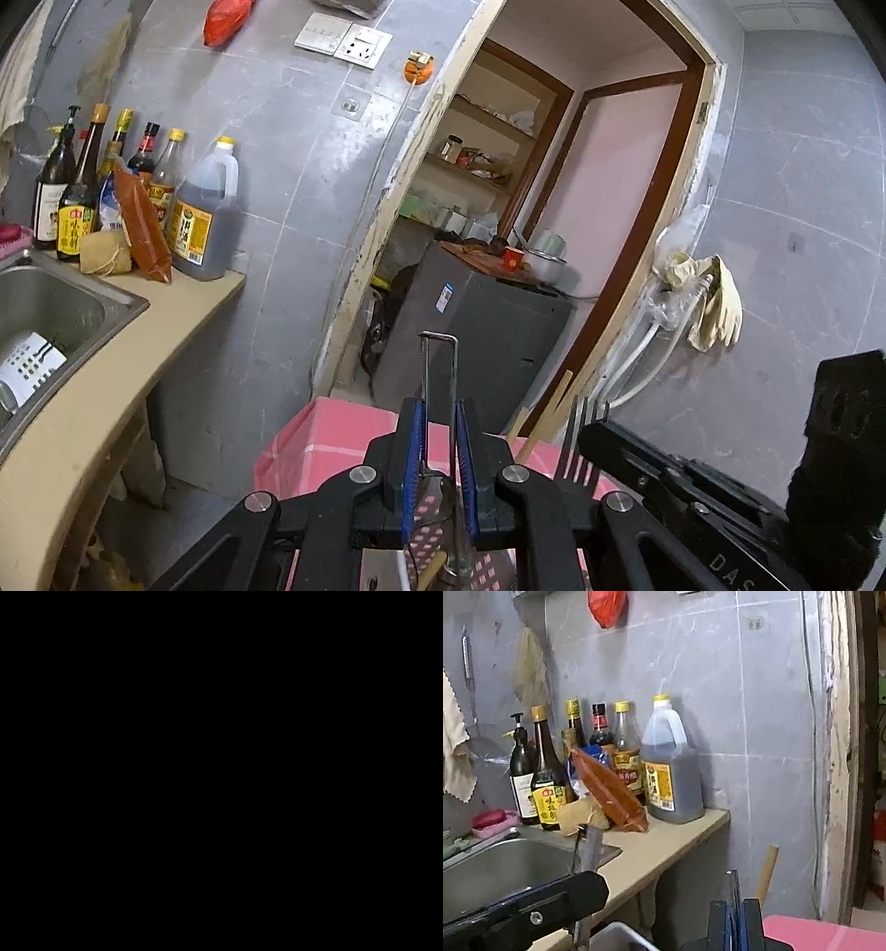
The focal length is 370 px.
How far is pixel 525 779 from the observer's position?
0.807 m

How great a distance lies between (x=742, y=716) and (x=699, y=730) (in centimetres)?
10.2

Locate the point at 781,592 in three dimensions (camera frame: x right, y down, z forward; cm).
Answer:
(19.7, -33.1, 59.4)

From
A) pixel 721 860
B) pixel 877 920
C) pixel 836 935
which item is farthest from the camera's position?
pixel 877 920

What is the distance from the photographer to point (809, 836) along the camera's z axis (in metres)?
0.679

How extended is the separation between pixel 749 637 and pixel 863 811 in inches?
39.45

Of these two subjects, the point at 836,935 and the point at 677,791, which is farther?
the point at 677,791

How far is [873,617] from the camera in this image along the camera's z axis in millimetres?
1208

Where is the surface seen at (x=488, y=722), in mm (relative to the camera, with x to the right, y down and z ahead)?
(-451, -133, 867)

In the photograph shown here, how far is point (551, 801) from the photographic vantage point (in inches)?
30.02

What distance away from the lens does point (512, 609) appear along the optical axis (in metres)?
0.880

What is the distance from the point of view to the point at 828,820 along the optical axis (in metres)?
0.658

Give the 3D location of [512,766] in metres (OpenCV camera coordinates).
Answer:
(-0.362, -0.018, 0.828)

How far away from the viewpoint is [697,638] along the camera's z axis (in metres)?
0.716

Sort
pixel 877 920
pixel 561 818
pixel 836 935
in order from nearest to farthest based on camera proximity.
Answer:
pixel 836 935 < pixel 561 818 < pixel 877 920

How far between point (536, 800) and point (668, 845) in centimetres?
31.8

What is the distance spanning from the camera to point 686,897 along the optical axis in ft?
2.977

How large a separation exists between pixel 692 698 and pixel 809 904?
503mm

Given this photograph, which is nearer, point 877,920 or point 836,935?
point 836,935

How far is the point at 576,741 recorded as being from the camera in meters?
0.863

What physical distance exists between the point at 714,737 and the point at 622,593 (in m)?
0.384

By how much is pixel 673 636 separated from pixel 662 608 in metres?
0.070
